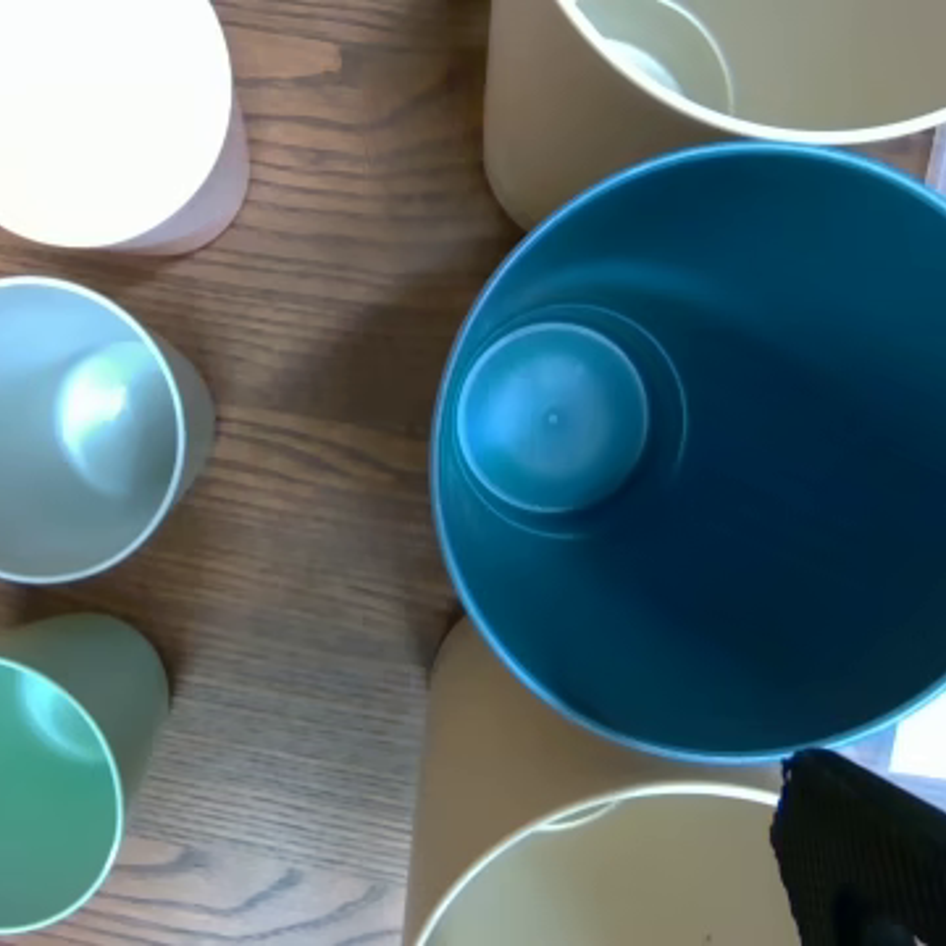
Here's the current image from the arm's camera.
Which way should I push the big blue cup at x=750, y=437 to get it farther from the mint cup at x=38, y=710: left or right, from the camera's view?
right
Which side of the big blue cup at x=750, y=437, right or left from the camera's view, can a gripper come in from sideways with no risk of bumping the mint cup at x=38, y=710?
right
